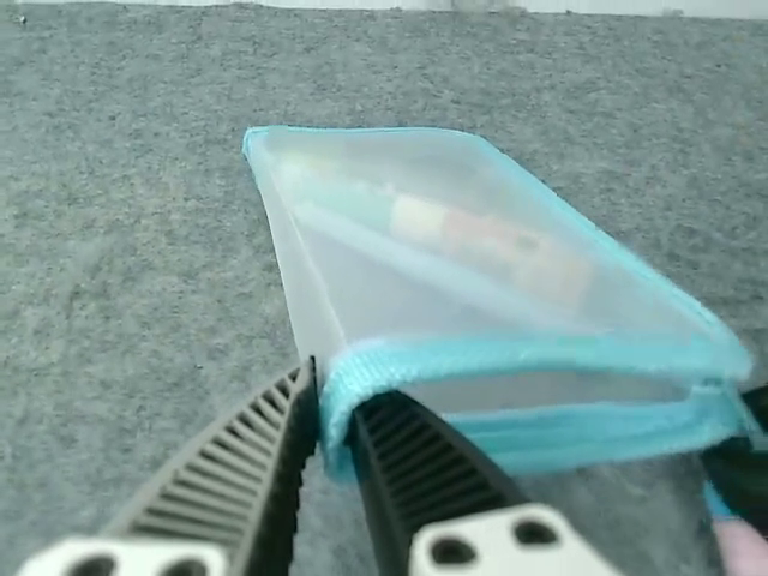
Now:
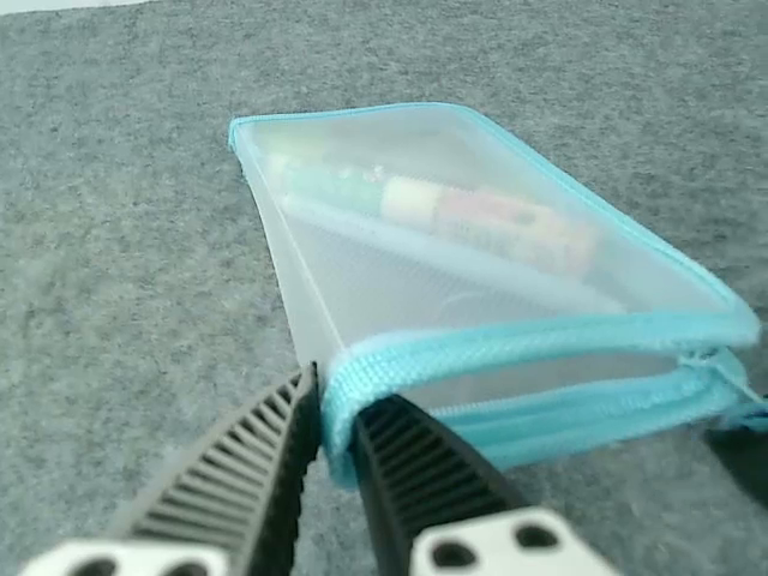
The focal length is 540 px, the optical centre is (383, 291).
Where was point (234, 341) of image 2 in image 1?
[270, 345]
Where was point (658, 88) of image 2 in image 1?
[706, 144]
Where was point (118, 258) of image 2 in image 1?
[164, 250]
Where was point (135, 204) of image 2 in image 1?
[185, 199]
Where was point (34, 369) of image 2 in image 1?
[73, 349]
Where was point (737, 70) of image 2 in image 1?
out of view
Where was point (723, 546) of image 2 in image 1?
out of view
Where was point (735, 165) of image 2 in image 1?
out of view
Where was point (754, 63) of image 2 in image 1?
out of view
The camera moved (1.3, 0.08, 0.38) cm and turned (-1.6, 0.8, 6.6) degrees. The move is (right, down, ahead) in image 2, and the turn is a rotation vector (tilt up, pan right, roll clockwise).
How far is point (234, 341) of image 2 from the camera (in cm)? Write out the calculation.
In image 1: (270, 345)
Lens distortion: small
Corrected for the turn = (270, 345) rotated by (1.6, -0.8, -6.6) degrees = (269, 343)
Parallax in x = 269 - 234 = 35 px
Pixels from centre = 269 - 383 = -114 px
Depth = (focal length * move right - pixels from centre * move ahead) / parallax = (540 * 1.3 - (-114) * 0.38) / 35 = (702 - (-43.32)) / 35 = 745.32 / 35 = 21.3 cm
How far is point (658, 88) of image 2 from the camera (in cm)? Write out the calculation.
In image 1: (706, 144)
Lens distortion: small
Corrected for the turn = (706, 144) rotated by (1.6, -0.8, -6.6) degrees = (679, 93)
Parallax in x = 679 - 658 = 21 px
Pixels from centre = 679 - 383 = 296 px
Depth = (focal length * move right - pixels from centre * move ahead) / parallax = (540 * 1.3 - 296 * 0.38) / 21 = (702 - 112.48) / 21 = 589.52 / 21 = 28.1 cm
